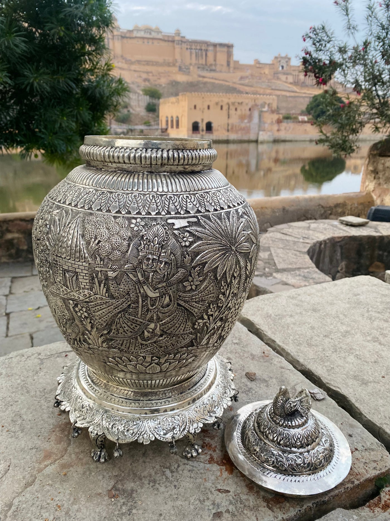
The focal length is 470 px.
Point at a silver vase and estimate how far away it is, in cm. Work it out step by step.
Position in the image: (144, 287)
Endpoints: (144, 441), (147, 138)
Apparent size = √((147 − 144)² + (441 − 138)²) = 303 px
Actual size ≈ 32.9 cm
Depth = focal length × actual size / apparent size = 470 × 32.9 / 303 = 51.0 cm
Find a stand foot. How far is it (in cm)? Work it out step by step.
Position in the image: (99, 447)
Endpoints: (95, 431), (102, 462)
Apparent size = √((102 − 95)² + (462 − 431)²) = 32 px
Actual size ≈ 3.8 cm
Depth = focal length × actual size / apparent size = 470 × 3.8 / 32 = 55.8 cm
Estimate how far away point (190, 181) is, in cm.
52.0
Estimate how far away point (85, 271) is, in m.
0.496
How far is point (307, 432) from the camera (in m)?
0.550
